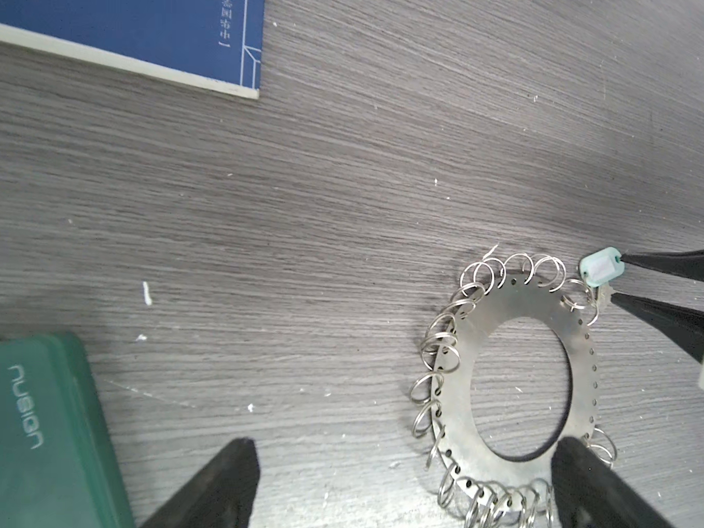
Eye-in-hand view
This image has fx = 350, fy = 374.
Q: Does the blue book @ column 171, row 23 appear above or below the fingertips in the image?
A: above
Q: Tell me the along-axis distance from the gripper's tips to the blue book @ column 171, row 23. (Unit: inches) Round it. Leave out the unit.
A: 5
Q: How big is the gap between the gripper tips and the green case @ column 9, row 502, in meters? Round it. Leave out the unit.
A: 0.13
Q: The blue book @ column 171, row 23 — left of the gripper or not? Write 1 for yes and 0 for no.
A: 1
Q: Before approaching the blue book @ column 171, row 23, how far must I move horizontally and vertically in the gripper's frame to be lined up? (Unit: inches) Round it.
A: left 4, up 4
